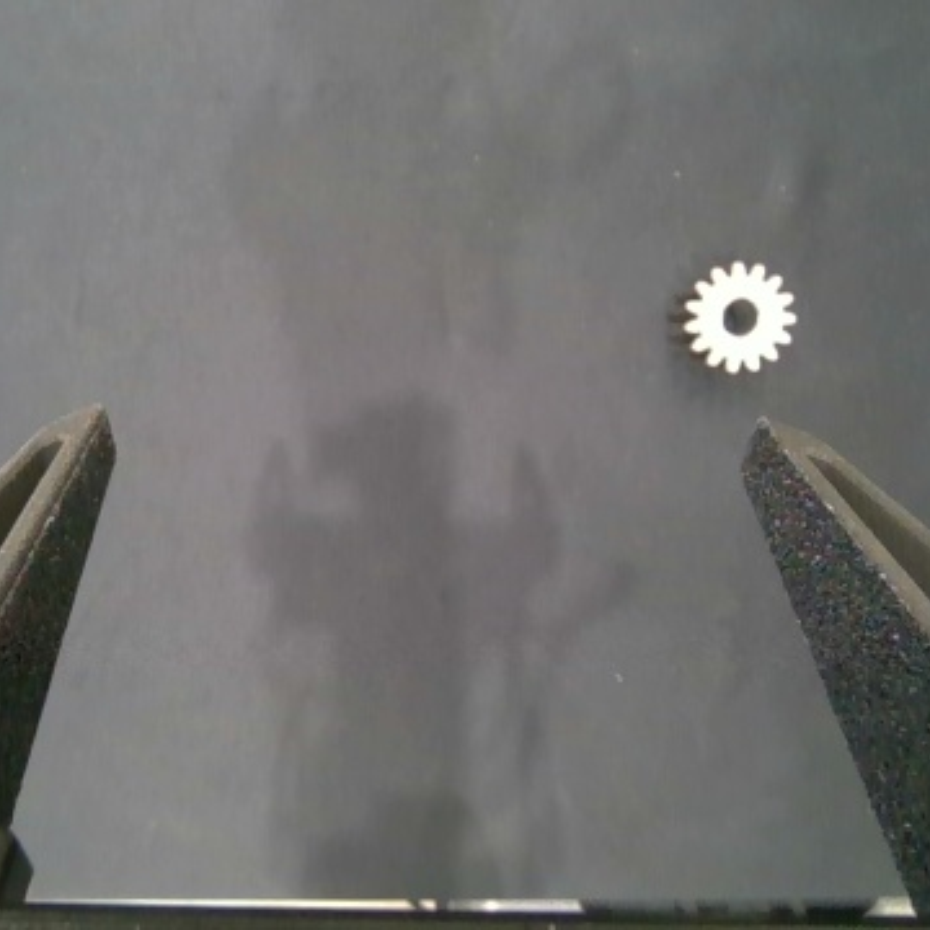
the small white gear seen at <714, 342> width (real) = 4.1 centimetres.
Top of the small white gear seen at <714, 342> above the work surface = 2.6 centimetres.
